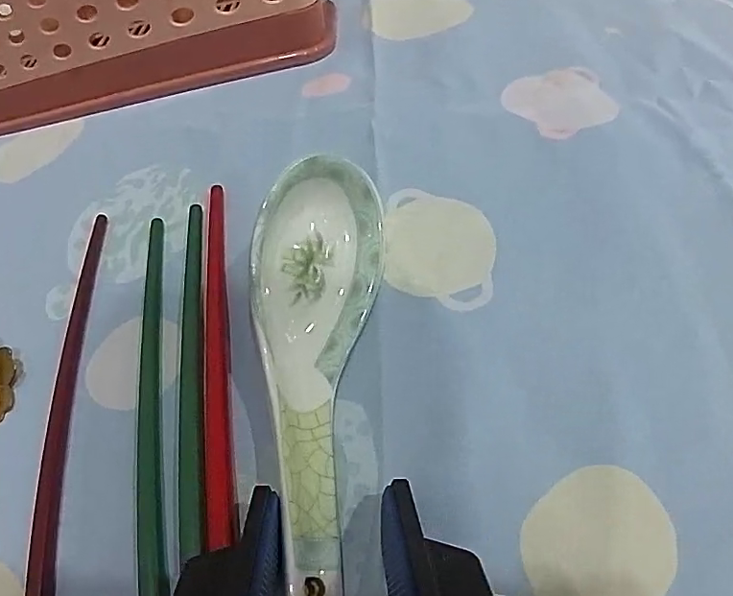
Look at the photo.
<question>How much is the distance from the surface at <715, 309> to the glazed ceramic spoon @ <315, 328>? Roughly is fine.</question>
<answer>Close to 10 cm.</answer>
<question>Identify the one closer to the camera: the surface at <715, 309> or the surface at <24, 346>.</question>
<answer>The surface at <715, 309>, it seems.</answer>
<question>If you stretched a string from the surface at <201, 80> straight to the surface at <696, 554>, how long would it be? Roughly is fine.</question>
<answer>Straight line: 24 cm.</answer>
<question>Find the real distance, not the image one, between the surface at <248, 300> and the surface at <193, 22>. Roughly is fine.</question>
<answer>It's about 13 cm.</answer>
<question>Is the glazed ceramic spoon @ <315, 328> in excess of 30 cm from the lens?</question>
<answer>nope</answer>
